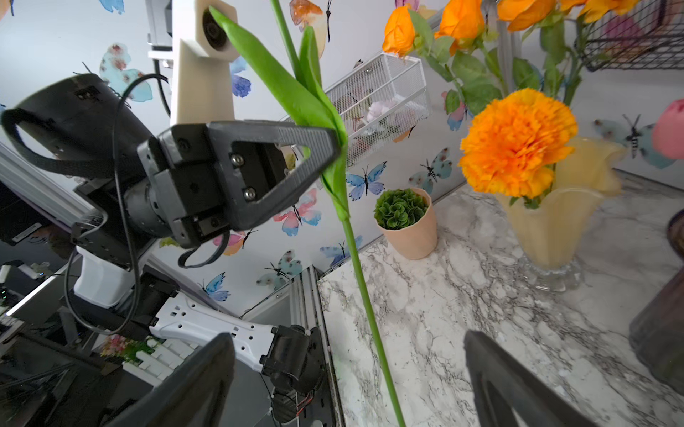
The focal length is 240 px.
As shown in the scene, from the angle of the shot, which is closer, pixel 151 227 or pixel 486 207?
pixel 151 227

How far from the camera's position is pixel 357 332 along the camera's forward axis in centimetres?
53.7

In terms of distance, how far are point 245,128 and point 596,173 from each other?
0.405 m

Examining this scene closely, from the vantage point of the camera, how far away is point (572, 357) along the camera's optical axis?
348 mm

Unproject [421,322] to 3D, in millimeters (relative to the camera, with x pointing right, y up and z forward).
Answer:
(157, -208, 483)

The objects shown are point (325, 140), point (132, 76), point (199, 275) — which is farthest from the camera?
point (199, 275)

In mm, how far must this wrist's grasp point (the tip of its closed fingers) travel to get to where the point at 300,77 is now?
125

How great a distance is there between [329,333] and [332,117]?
1.793 feet

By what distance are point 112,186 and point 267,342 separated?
0.331 metres

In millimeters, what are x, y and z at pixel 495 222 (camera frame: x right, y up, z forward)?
(352, -23, 558)

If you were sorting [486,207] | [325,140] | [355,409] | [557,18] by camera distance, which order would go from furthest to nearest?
1. [486,207]
2. [355,409]
3. [557,18]
4. [325,140]

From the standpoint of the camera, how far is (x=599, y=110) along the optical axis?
49.1 centimetres

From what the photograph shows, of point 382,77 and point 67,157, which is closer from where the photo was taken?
point 67,157

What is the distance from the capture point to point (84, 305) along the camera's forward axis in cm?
30.9

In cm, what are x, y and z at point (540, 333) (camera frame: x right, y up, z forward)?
(31.5, -18.2, 38.3)

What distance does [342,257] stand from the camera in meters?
0.789

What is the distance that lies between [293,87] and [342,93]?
428 millimetres

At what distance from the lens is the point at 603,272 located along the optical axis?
39.9cm

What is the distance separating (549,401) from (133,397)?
360.7 cm

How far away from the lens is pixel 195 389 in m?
0.075

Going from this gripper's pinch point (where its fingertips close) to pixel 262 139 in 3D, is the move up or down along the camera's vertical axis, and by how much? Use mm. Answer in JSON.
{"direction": "up", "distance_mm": 86}

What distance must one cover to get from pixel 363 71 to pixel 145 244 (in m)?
0.480

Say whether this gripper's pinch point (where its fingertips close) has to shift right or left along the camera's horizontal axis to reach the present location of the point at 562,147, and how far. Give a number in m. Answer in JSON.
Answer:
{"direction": "right", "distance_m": 0.145}

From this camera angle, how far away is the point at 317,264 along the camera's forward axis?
2.534ft

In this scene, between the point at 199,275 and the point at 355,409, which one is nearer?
the point at 355,409

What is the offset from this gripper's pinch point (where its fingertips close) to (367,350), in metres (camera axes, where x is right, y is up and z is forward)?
(0.048, -0.219, 0.403)

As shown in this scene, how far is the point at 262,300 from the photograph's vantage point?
765mm
